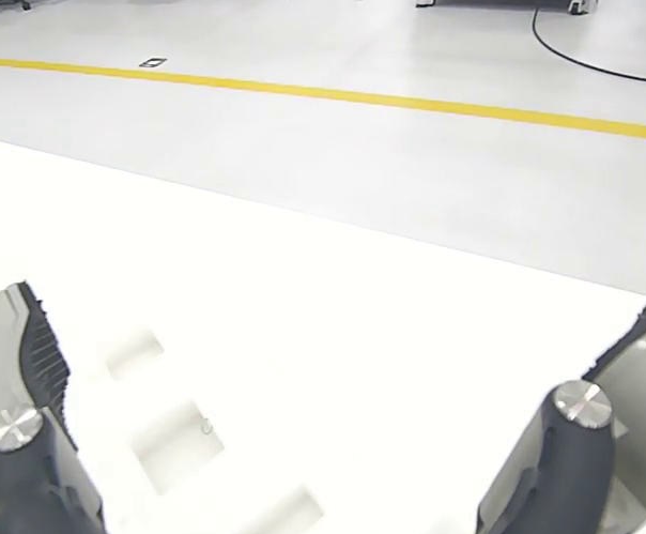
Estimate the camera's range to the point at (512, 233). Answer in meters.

1.41 metres

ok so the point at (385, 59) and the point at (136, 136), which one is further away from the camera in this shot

the point at (385, 59)

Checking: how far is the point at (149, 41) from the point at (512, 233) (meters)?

2.50 metres

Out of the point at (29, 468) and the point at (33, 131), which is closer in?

the point at (29, 468)

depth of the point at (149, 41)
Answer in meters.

2.94 metres

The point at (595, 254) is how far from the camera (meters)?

1.32 metres

